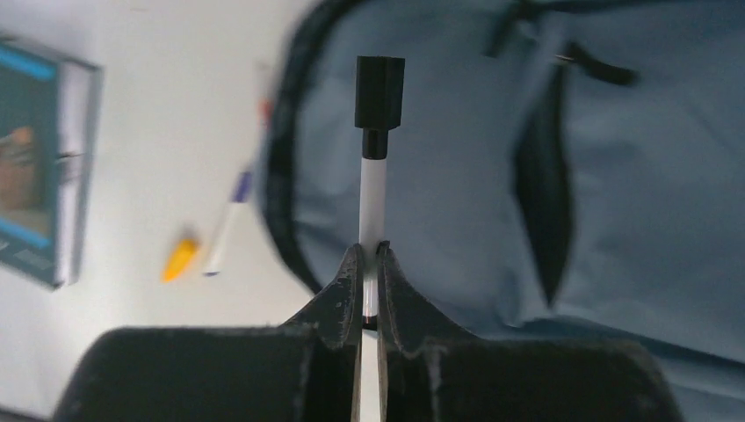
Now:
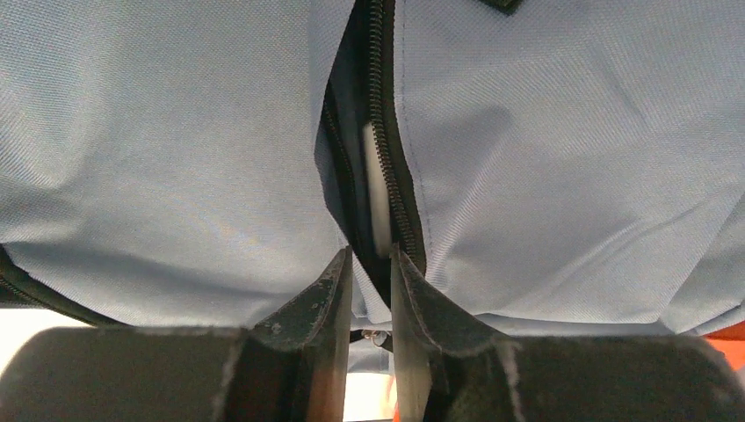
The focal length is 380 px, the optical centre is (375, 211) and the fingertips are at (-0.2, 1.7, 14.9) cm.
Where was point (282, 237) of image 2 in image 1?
[473, 234]
